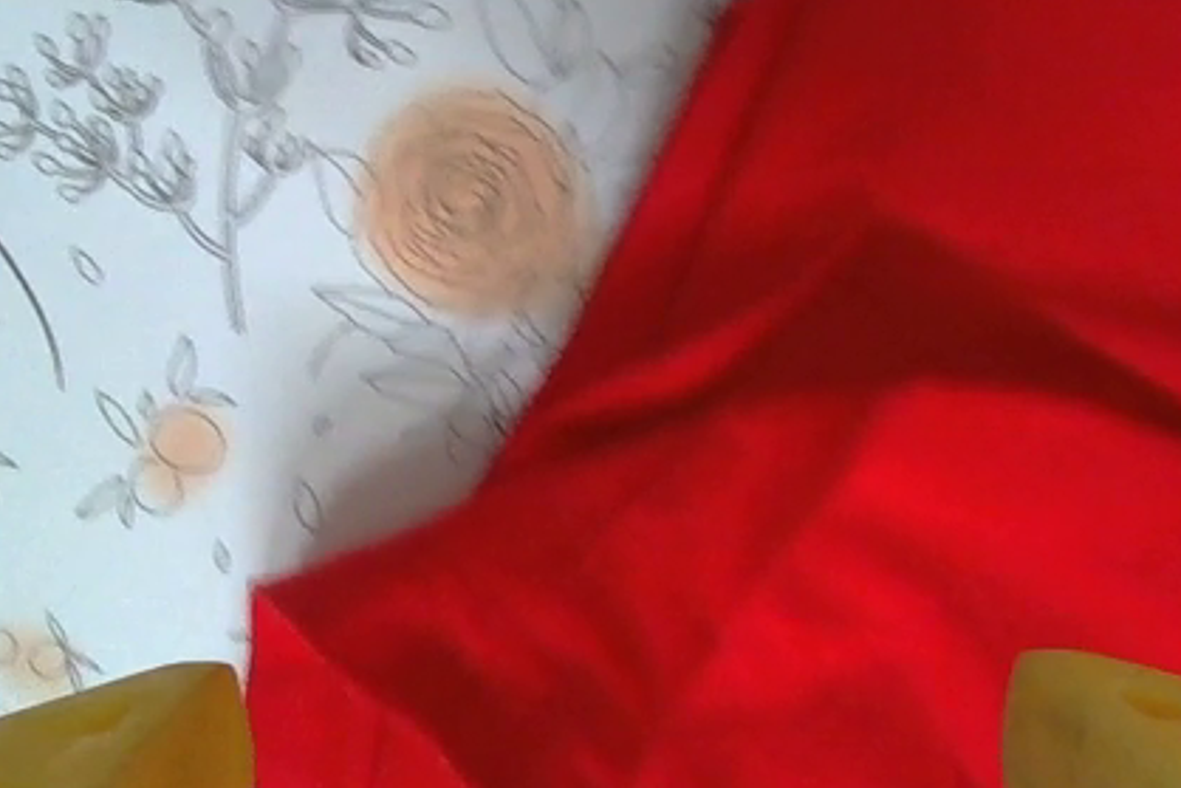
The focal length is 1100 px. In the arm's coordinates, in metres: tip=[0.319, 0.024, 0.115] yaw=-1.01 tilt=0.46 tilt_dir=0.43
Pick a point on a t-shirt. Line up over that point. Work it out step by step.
T-shirt: at (1049, 275)
Going straight down, the gripper lands at: (595, 539)
Error right in the picture: about 0.081 m
Error up in the picture: about 0.037 m
Picture right, in the arm's axes = (cos(yaw), sin(yaw)) = (cos(-1.01), sin(-1.01)) = (0.532, -0.847)
Picture up, in the arm's axes = (-sin(yaw), cos(yaw)) = (0.847, 0.532)
Move = error right * picture right + error up * picture up = 0.081 * (0.532, -0.847) + 0.037 * (0.847, 0.532) = (0.074, -0.049) m
New position = tip + move = (0.319, 0.024) + (0.074, -0.049) = (0.393, -0.025) m
Distance to move = sqrt(0.074^2 + (-0.049)^2) = 0.089 m
Lined up before moving (within 0.02 m)? 0.089 >= 0.02, so no
